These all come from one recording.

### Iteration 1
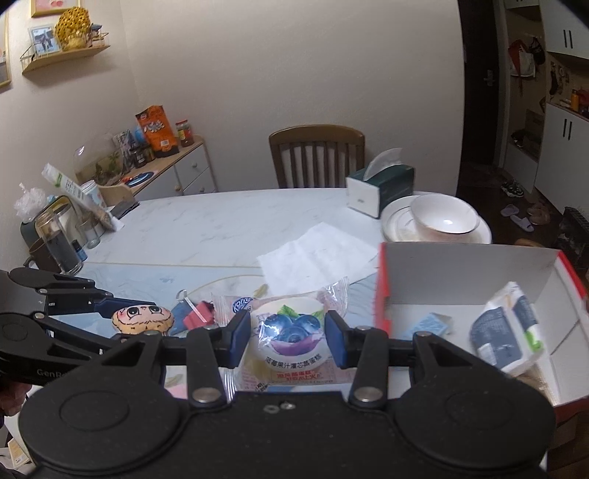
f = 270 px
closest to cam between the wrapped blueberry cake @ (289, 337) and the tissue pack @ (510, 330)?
the wrapped blueberry cake
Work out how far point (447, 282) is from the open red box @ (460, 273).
0.023 m
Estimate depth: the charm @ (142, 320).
0.178 m

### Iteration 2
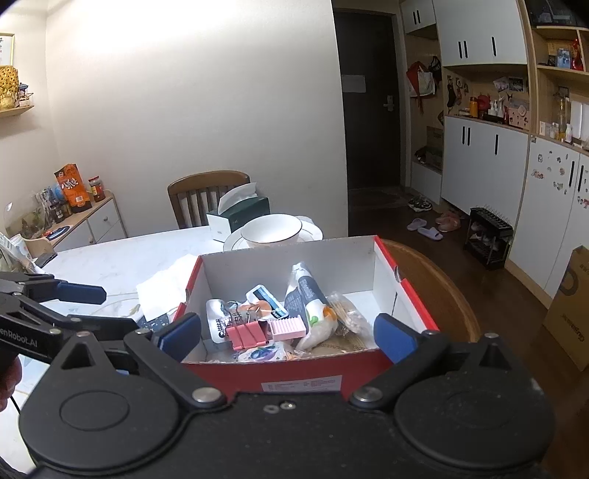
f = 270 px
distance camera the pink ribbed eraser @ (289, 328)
0.335 m
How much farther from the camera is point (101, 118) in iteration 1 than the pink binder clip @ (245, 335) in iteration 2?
0.617 m
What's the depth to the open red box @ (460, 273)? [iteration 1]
0.309 m
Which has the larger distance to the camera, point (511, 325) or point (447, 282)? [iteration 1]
point (447, 282)
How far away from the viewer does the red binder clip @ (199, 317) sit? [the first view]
0.360 m
